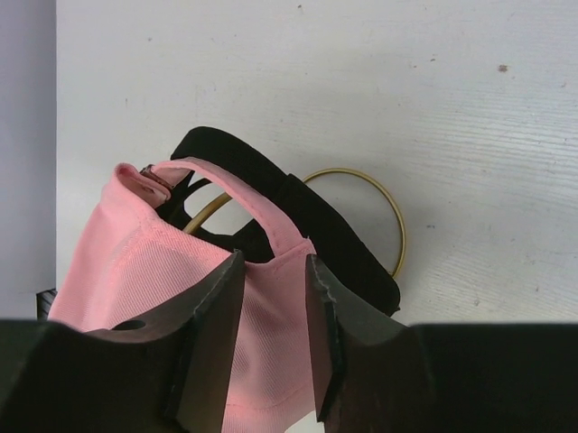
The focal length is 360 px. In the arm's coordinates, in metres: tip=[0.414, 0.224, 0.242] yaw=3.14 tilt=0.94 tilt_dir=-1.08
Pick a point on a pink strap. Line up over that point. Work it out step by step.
Pink strap: pixel (284, 234)
Spot straight below the gripper: (276, 260)
Offset right in the picture ≈ 0.000 m
Offset up in the picture ≈ 0.011 m
Picture right, in the arm's axes = (cos(yaw), sin(yaw)) = (cos(3.14), sin(3.14)) = (-1.000, 0.002)
Picture up, in the arm's axes = (-sin(yaw), cos(yaw)) = (-0.002, -1.000)
Move = offset right × picture right + offset up × picture up = 0.000 × (-1.000, 0.002) + 0.011 × (-0.002, -1.000) = (0.000, -0.011) m
Target = tip + move = (0.414, 0.224) + (0.000, -0.011) = (0.414, 0.213) m
Distance to move = √(0.000² + (-0.011)²) = 0.011 m
Lined up already (within 0.02 m)? 0.011 < 0.02, so yes
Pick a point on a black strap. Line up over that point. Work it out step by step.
Black strap: pixel (341, 250)
Spot straight below the gripper: (276, 260)
Offset right in the picture ≈ 0.006 m
Offset up in the picture ≈ -0.002 m
Picture right, in the arm's axes = (cos(yaw), sin(yaw)) = (cos(3.14), sin(3.14)) = (-1.000, 0.002)
Picture up, in the arm's axes = (-sin(yaw), cos(yaw)) = (-0.002, -1.000)
Move = offset right × picture right + offset up × picture up = 0.006 × (-1.000, 0.002) + (-0.002) × (-0.002, -1.000) = (-0.006, 0.002) m
Target = tip + move = (0.414, 0.224) + (-0.006, 0.002) = (0.408, 0.226) m
Distance to move = √((-0.006)² + 0.002²) = 0.006 m
Lined up already (within 0.02 m)? 0.006 < 0.02, so yes
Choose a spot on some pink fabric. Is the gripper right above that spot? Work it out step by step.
Pink fabric: pixel (133, 262)
Spot straight below the gripper: (276, 260)
Offset right in the picture ≈ -0.056 m
Offset up in the picture ≈ -0.002 m
Picture right, in the arm's axes = (cos(yaw), sin(yaw)) = (cos(3.14), sin(3.14)) = (-1.000, 0.002)
Picture up, in the arm's axes = (-sin(yaw), cos(yaw)) = (-0.002, -1.000)
Move = offset right × picture right + offset up × picture up = -0.056 × (-1.000, 0.002) + (-0.002) × (-0.002, -1.000) = (0.056, 0.002) m
Target = tip + move = (0.414, 0.224) + (0.056, 0.002) = (0.470, 0.226) m
Distance to move = √(0.056² + 0.002²) = 0.056 m
Lined up (within 0.02 m)? 0.056 ≥ 0.02, so no
